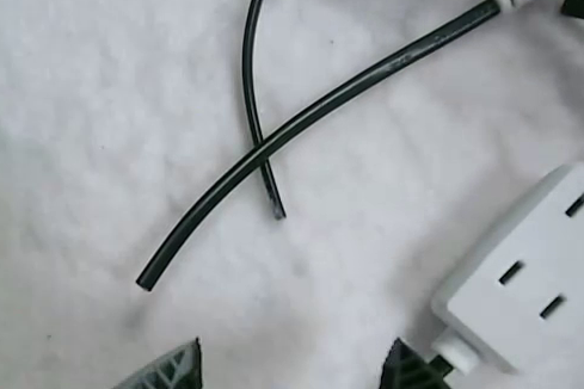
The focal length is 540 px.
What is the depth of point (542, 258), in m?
0.138
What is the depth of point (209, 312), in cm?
16.3
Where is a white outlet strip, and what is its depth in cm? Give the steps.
Pixel: (538, 272)
Opposite edges: (523, 198), (523, 369)
Apparent span = 369 - 198 = 171 px
Physical span ~ 4.5 cm
Distance from the camera = focal length * physical span / apparent span = 540 * 4.5 / 171 = 14.2 cm
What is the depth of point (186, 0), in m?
0.173
